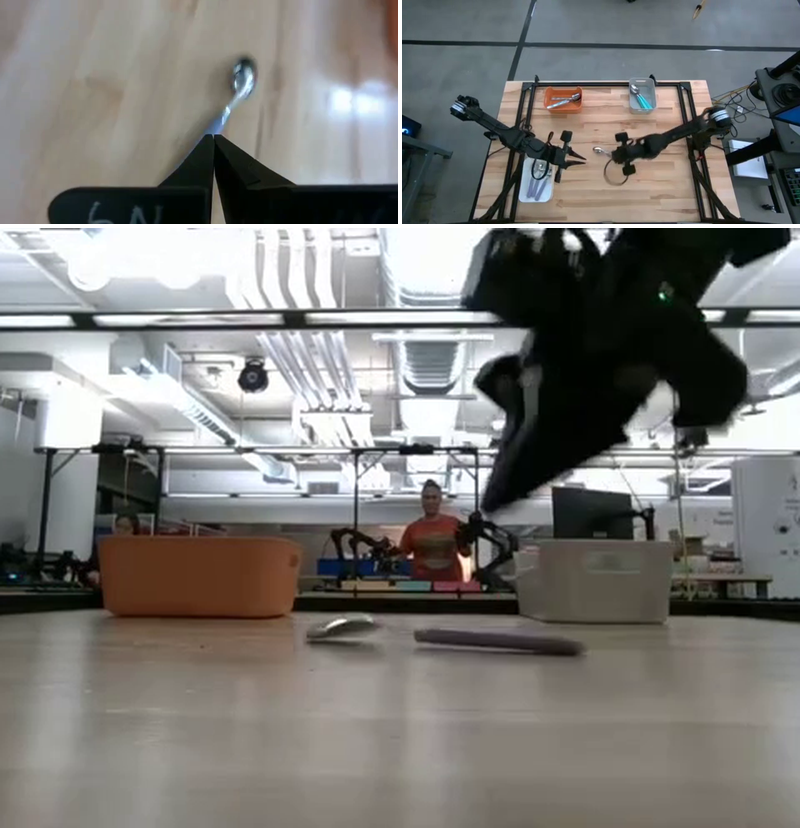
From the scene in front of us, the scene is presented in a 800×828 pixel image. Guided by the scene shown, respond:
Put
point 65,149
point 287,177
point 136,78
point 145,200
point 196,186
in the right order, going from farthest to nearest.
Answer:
point 287,177
point 136,78
point 65,149
point 196,186
point 145,200

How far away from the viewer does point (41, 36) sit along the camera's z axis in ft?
0.518

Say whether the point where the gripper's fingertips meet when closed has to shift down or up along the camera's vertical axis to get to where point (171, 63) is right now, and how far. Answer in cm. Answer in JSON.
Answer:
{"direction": "up", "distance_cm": 6.1}

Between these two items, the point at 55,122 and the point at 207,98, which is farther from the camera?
the point at 207,98

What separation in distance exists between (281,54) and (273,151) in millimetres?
107

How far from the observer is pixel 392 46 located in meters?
0.278

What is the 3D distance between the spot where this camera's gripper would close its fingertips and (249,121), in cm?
9.7

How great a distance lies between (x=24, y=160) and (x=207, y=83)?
0.154 m

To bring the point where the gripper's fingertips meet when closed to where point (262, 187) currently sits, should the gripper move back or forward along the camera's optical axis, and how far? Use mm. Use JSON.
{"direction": "back", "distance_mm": 53}

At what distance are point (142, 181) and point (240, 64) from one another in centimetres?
14.1

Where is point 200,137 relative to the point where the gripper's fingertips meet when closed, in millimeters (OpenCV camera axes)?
(-8, 6, 72)

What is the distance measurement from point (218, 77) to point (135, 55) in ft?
0.257

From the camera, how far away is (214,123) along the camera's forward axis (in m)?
0.186

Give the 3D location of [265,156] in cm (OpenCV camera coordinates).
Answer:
(6.6, 4.4, 19.6)

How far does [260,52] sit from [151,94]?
4.89 inches

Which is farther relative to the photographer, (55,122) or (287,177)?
(287,177)

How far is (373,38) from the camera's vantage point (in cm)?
27.1

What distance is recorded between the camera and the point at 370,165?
0.760ft

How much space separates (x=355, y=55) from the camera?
256mm

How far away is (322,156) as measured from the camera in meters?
0.215

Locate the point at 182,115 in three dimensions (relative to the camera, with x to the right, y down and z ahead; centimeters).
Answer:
(-1.4, 0.5, 17.9)

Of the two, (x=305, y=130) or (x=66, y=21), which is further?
(x=305, y=130)

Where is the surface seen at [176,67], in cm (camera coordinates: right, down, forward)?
(-1.9, -3.8, 18.5)

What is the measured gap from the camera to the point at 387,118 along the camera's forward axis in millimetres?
253

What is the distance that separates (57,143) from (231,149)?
0.134m

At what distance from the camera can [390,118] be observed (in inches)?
9.99

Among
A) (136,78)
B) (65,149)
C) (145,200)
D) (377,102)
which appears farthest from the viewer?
(377,102)
